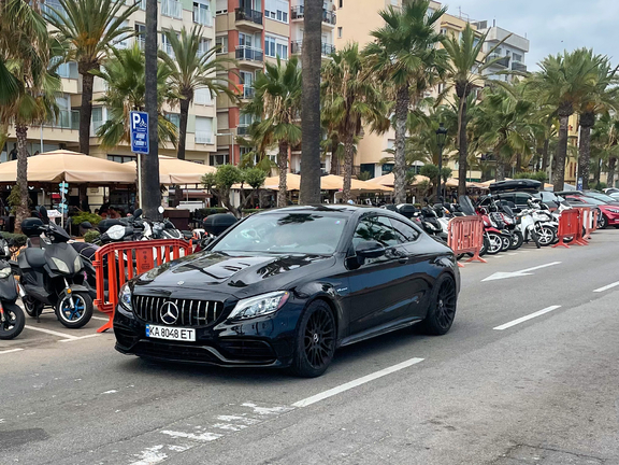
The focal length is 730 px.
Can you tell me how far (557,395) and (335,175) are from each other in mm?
34443

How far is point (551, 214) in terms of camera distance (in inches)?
900

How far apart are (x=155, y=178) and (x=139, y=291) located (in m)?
9.49

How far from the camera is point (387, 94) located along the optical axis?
3493cm

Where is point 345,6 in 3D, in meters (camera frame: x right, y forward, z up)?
(3.59, 72.46, 22.43)

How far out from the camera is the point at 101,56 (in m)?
29.1

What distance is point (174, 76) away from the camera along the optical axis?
118 ft

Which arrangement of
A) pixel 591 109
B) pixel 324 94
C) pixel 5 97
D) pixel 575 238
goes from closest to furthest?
pixel 5 97
pixel 575 238
pixel 324 94
pixel 591 109

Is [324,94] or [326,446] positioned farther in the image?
[324,94]

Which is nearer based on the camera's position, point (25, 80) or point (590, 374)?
point (590, 374)

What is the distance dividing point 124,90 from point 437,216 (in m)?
13.1

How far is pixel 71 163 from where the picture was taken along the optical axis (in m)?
22.0

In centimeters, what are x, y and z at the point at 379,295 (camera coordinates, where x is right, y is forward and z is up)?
(71, 729, -63)

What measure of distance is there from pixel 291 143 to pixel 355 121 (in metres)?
4.05

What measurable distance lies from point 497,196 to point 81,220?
1399 cm

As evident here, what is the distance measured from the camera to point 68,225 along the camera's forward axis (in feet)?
69.1

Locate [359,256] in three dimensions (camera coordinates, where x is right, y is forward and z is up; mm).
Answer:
(482, 7019, -233)

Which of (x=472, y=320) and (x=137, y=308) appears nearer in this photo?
(x=137, y=308)

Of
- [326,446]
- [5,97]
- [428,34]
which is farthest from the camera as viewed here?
[428,34]

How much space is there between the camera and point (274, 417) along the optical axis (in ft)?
17.3

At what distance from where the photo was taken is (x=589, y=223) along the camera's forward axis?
25.9 m

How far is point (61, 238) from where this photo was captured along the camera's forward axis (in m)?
9.30

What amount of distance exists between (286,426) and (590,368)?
3430 millimetres
